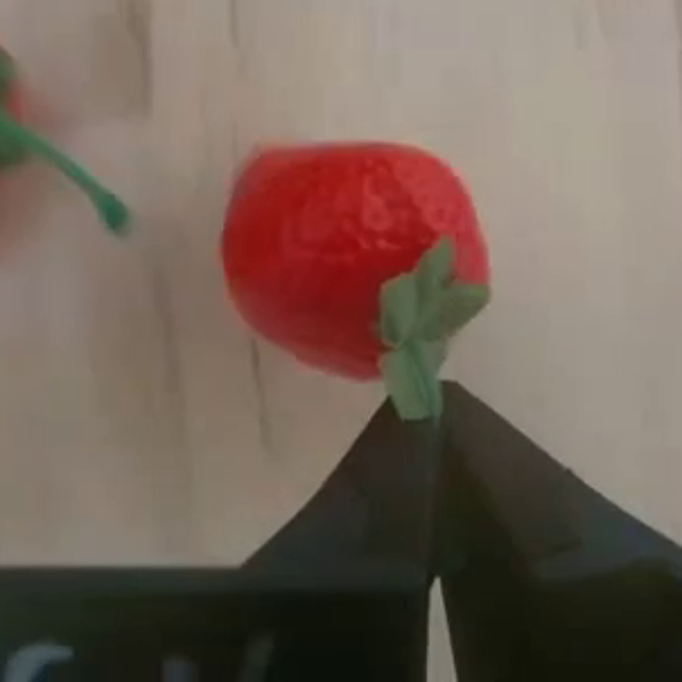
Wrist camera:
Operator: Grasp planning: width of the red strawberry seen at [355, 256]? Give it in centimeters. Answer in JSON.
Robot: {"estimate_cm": 4.2}
